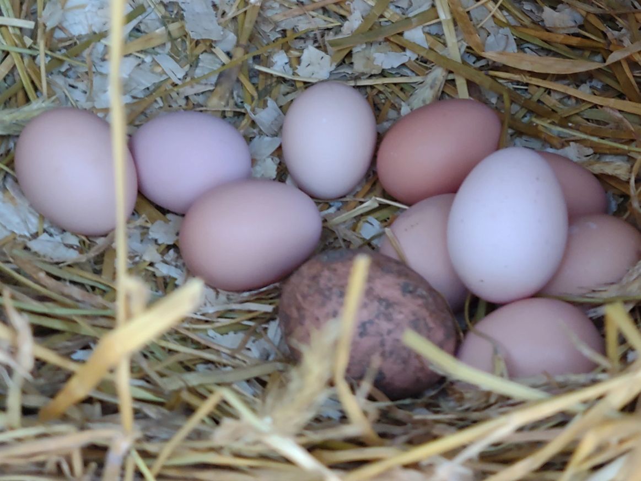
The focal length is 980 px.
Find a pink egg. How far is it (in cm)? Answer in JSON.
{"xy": [507, 226], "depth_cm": 34.8}
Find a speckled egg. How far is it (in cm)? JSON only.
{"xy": [373, 319], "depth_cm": 34.1}
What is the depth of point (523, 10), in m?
0.44
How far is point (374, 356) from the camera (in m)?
0.34
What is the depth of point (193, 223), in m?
0.38
